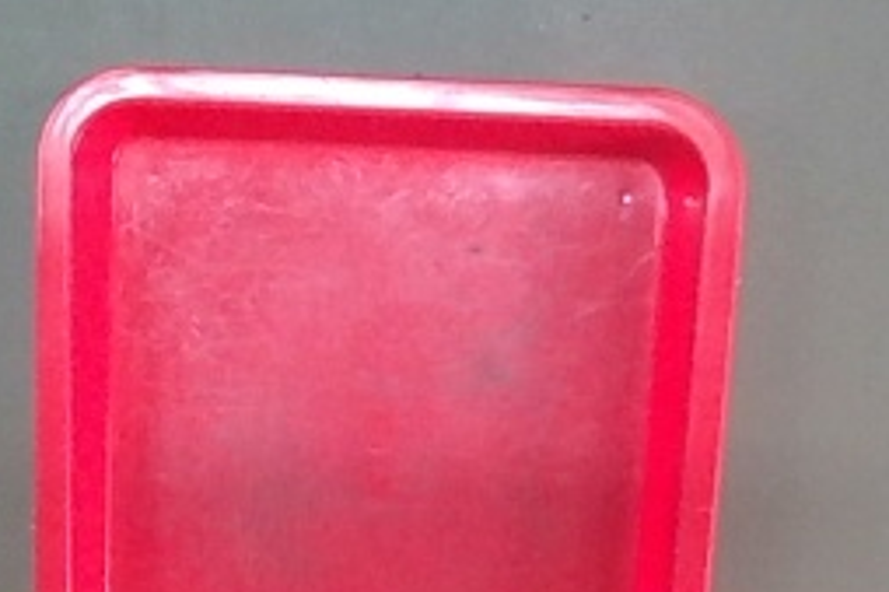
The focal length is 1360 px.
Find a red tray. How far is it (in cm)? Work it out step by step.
Pixel: (386, 341)
Opposite edges: (40, 480), (711, 508)
Size in pixels = √((711 − 40)² + (508 − 480)²) = 672 px
True size ≈ 26.3 cm
Distance from the camera = focal length × true size / size in pixels = 1360 × 26.3 / 672 = 53.2 cm
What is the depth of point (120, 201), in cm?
53.7
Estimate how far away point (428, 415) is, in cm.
54.9
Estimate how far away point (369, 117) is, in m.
0.52
